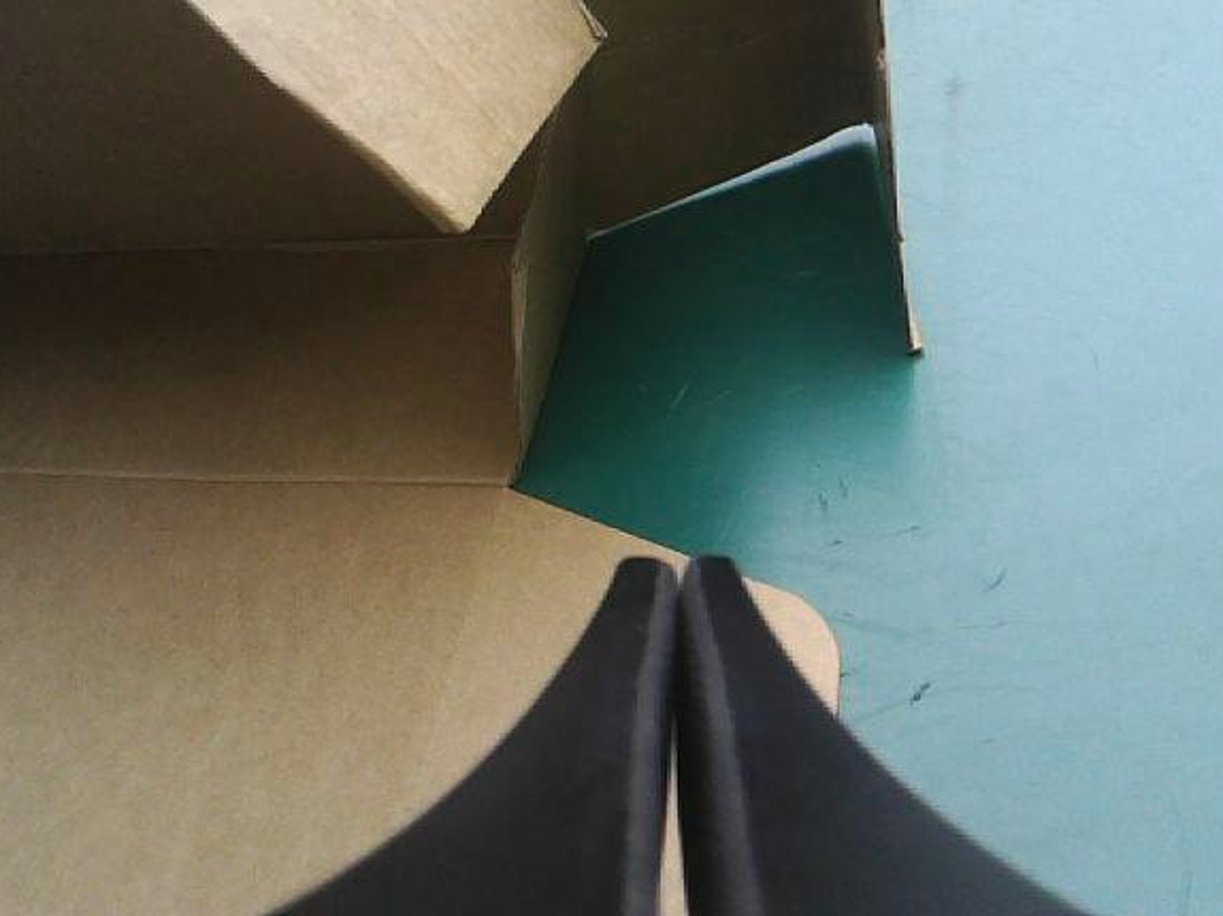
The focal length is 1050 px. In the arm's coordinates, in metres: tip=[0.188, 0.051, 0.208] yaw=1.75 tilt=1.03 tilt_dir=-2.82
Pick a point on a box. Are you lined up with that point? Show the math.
Box: at (243, 663)
Going straight down, the gripper lands at: (804, 877)
Offset right in the image ≈ -0.147 m
Offset up in the image ≈ 0.057 m
Image right, in the arm's axes = (cos(yaw), sin(yaw)) = (cos(1.75), sin(1.75)) = (-0.178, 0.984)
Image up, in the arm's axes = (-sin(yaw), cos(yaw)) = (-0.984, -0.178)
Move = offset right × image right + offset up × image up = -0.147 × (-0.178, 0.984) + 0.057 × (-0.984, -0.178) = (-0.030, -0.155) m
Goal = tip + move = (0.188, 0.051) + (-0.030, -0.155) = (0.158, -0.104) m
Distance to move = √((-0.030)² + (-0.155)²) = 0.158 m
Lined up (within 0.02 m)? 0.158 ≥ 0.02, so no
